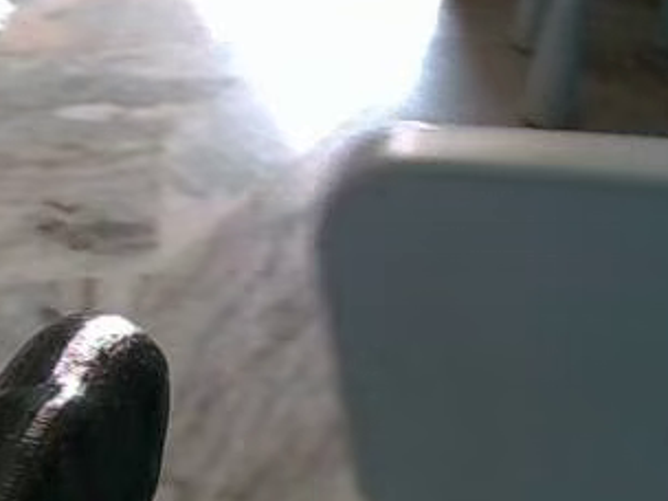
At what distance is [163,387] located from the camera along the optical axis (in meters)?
0.104

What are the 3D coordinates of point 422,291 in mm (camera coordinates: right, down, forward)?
(32, 15, 315)

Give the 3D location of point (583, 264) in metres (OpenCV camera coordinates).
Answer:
(0.083, 0.005, 0.290)

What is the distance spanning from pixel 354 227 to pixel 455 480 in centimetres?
12.9

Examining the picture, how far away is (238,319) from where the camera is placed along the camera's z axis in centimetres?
117.3

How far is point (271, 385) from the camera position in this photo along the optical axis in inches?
42.80

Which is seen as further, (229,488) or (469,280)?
(229,488)

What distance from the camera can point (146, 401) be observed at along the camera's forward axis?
97 millimetres

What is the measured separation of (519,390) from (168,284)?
947mm

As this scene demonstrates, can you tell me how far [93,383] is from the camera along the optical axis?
0.086 m

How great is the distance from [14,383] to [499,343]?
0.251 meters

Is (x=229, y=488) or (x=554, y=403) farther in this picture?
(x=229, y=488)

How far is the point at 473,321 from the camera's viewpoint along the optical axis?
0.316 m

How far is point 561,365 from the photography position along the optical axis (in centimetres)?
31.5

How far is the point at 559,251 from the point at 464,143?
0.047 m

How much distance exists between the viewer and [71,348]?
91 mm

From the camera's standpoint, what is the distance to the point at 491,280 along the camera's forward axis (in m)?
0.303

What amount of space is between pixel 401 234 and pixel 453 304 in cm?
3.3

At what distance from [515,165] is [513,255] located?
3.1 centimetres

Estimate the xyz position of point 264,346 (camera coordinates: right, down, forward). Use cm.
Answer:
(-8.7, 12.5, 113.7)
